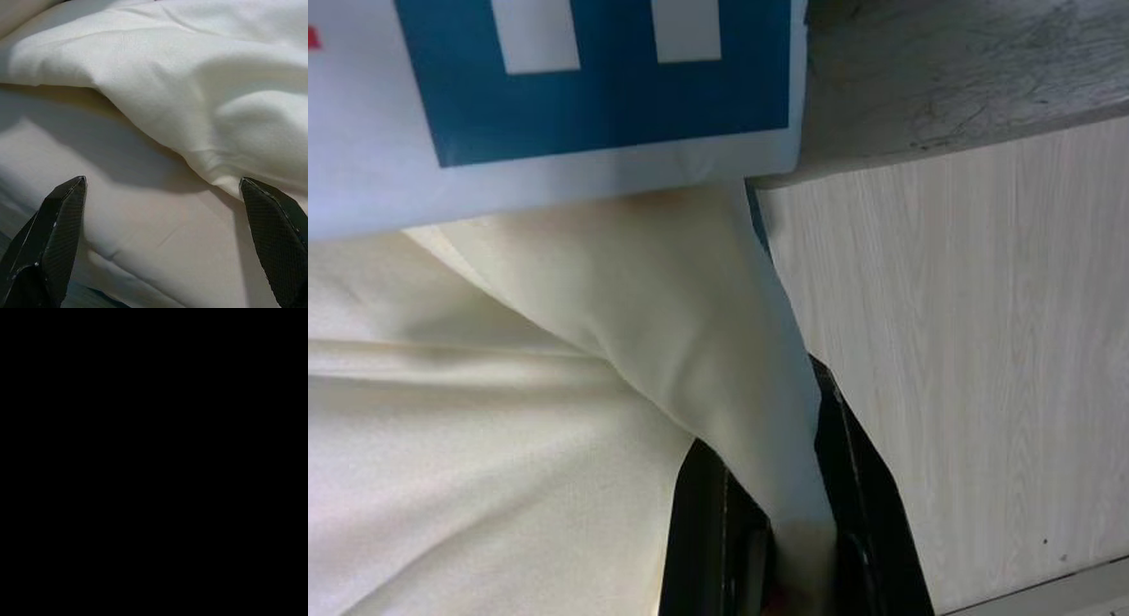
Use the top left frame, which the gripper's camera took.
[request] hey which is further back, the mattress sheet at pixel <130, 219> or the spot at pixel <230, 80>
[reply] mattress sheet at pixel <130, 219>
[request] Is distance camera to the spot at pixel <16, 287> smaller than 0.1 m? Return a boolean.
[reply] True
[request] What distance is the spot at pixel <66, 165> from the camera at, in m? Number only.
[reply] 0.134
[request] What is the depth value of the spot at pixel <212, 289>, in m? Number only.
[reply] 0.107
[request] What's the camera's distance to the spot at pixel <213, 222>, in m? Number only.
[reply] 0.107
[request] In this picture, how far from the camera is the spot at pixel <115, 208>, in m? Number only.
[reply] 0.118
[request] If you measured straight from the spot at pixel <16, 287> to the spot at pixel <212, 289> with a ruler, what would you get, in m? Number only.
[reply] 0.075
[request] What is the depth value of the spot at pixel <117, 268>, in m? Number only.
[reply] 0.119
